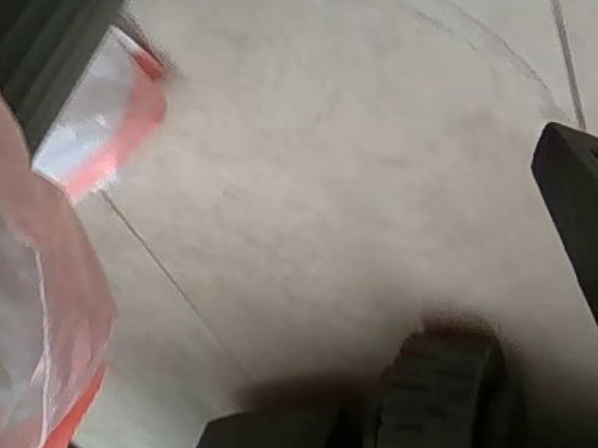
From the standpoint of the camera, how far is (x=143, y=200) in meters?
0.52

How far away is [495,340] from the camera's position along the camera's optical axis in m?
0.51

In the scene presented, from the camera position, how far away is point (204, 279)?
573 millimetres

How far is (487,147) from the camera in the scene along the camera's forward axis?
1.278 feet

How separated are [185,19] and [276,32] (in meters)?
0.05

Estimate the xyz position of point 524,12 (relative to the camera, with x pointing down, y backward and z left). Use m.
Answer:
(-0.087, -0.325, -0.090)

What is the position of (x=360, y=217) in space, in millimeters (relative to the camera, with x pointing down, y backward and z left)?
(-5, -460, -33)

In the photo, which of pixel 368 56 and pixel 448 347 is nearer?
pixel 368 56

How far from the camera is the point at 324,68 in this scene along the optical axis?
37.6cm

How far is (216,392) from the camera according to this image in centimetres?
73.3

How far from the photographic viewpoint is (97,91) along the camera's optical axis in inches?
15.09

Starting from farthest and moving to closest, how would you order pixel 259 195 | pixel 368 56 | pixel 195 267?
1. pixel 195 267
2. pixel 259 195
3. pixel 368 56

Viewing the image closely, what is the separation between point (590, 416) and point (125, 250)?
0.34 m

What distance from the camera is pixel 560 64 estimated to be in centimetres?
34.0

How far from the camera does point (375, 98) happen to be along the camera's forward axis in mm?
383

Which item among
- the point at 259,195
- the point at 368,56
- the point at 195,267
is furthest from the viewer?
the point at 195,267

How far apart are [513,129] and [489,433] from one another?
189 mm

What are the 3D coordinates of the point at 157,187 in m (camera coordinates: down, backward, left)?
(-0.024, -0.495, 0.094)

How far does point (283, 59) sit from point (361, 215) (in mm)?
117

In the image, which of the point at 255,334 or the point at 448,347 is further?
the point at 255,334

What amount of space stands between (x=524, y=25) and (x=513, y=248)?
15.0 cm

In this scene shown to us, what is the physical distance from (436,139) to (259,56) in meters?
0.10
